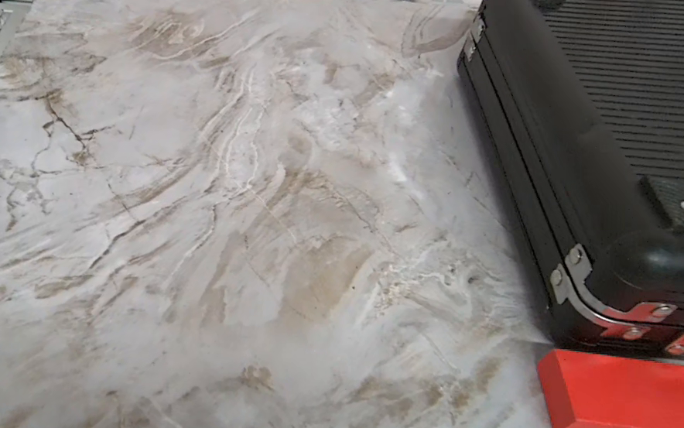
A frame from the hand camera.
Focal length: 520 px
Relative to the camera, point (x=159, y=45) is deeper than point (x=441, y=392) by 5 inches.
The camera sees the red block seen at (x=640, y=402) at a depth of 9 inches.
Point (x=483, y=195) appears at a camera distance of 12 inches.
